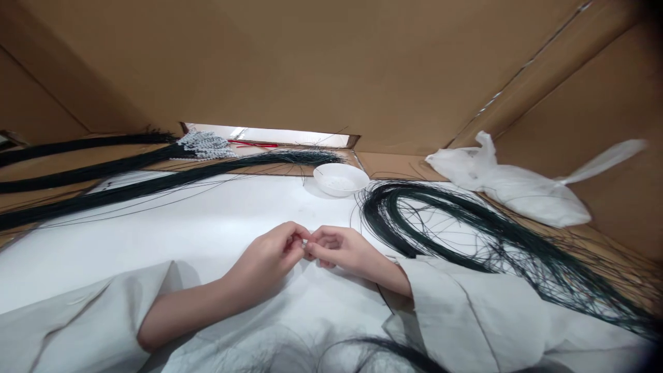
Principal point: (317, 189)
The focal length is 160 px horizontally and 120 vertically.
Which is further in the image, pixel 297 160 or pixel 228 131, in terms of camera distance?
pixel 228 131

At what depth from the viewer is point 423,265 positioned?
197 mm

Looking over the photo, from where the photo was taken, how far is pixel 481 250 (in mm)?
278

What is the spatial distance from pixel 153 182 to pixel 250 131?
0.371 metres

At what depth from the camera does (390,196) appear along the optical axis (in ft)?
1.170

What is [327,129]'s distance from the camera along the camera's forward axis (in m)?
0.477

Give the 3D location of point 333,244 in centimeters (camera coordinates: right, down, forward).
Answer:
(2.3, 10.4, 23.4)

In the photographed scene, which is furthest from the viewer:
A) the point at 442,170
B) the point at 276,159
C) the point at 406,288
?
the point at 442,170

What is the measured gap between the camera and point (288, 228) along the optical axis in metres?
0.197

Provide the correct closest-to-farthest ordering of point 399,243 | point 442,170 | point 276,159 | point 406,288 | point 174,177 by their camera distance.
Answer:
point 406,288, point 399,243, point 174,177, point 276,159, point 442,170

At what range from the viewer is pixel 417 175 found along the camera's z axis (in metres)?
0.453

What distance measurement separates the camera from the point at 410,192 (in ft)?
1.270

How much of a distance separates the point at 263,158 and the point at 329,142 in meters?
0.278

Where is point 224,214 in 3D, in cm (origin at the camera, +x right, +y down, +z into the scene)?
(-16.0, 5.8, 28.3)

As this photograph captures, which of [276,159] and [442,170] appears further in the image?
[442,170]

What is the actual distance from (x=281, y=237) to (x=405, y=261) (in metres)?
0.152

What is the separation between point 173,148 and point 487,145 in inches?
28.64

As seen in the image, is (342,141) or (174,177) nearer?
(174,177)

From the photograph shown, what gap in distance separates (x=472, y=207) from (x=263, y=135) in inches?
24.95

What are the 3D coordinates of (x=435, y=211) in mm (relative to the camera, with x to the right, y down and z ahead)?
(246, 61, 340)

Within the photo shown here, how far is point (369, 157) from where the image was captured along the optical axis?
0.507 metres

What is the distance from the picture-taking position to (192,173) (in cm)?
34.6

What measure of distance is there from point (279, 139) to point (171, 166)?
0.987ft
